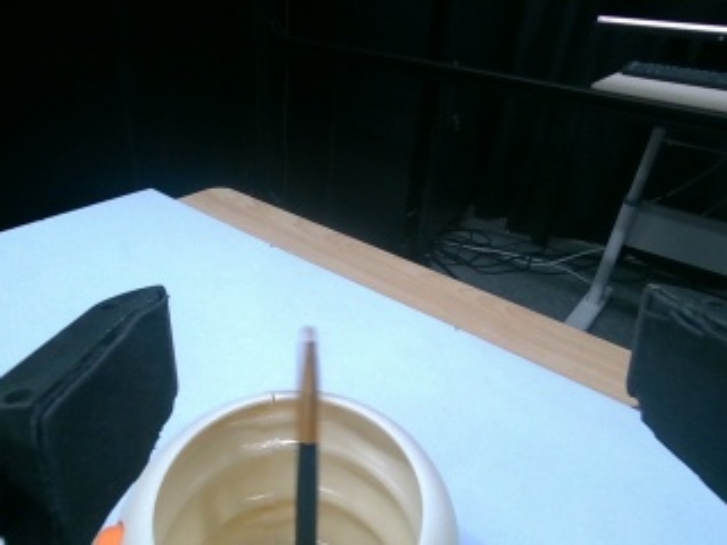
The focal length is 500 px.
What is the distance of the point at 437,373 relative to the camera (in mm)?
346

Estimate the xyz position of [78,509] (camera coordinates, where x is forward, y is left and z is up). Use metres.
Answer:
(0.062, 0.037, -0.030)

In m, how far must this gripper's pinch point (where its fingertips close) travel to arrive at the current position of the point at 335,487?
0.128

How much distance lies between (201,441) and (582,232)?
2.140m

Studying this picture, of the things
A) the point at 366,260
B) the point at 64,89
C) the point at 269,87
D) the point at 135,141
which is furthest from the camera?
the point at 269,87

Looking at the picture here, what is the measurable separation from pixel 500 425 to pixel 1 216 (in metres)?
1.004

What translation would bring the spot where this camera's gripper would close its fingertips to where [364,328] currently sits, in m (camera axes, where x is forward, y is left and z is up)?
(0.269, 0.006, -0.036)

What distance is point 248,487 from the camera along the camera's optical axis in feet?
0.638

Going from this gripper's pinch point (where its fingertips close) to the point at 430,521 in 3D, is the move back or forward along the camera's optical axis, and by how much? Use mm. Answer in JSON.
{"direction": "forward", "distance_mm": 30}

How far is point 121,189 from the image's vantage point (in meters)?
1.125

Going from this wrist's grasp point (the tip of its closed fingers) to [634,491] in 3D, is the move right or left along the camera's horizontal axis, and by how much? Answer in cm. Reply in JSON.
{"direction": "right", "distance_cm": 14.5}

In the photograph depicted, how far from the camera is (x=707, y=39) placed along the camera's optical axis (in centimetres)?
125.2

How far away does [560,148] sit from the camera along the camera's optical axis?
194.3 centimetres

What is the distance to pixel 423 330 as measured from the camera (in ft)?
1.266

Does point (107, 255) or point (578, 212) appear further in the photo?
point (578, 212)

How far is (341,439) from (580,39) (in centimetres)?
192.9

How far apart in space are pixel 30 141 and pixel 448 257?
57.14 inches

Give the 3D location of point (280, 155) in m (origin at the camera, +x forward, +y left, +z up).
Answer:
(1.647, 0.277, 0.391)

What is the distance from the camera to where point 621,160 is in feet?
6.104

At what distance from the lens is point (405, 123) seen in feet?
4.940

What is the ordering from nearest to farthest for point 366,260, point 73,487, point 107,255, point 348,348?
1. point 73,487
2. point 348,348
3. point 107,255
4. point 366,260

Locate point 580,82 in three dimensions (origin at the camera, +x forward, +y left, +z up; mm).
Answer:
(1784, -783, 685)

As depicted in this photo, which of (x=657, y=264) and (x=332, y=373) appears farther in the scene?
(x=657, y=264)

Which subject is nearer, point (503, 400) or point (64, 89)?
point (503, 400)

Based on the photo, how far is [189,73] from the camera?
1.167 meters

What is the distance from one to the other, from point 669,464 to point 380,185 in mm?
1405

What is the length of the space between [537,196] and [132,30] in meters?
1.610
